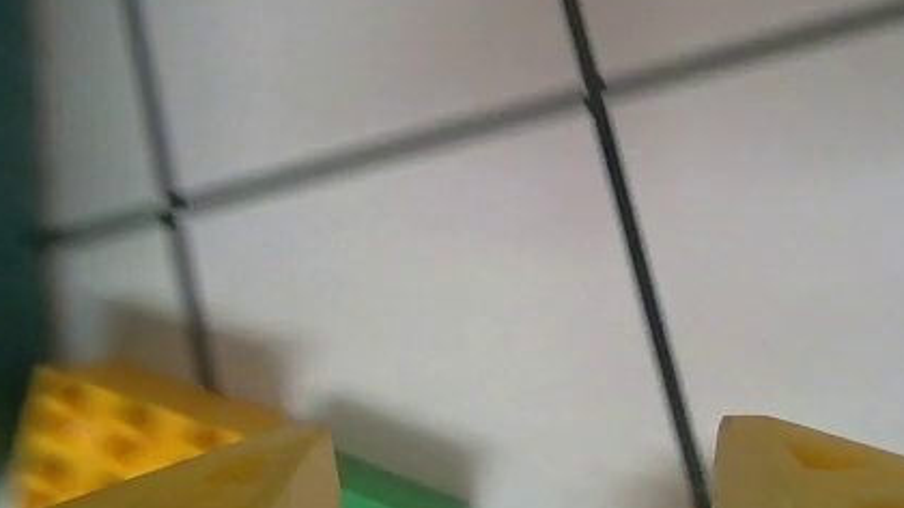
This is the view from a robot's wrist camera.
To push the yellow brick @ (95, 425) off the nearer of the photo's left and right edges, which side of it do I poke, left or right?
right
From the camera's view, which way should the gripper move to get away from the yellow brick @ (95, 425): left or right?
right
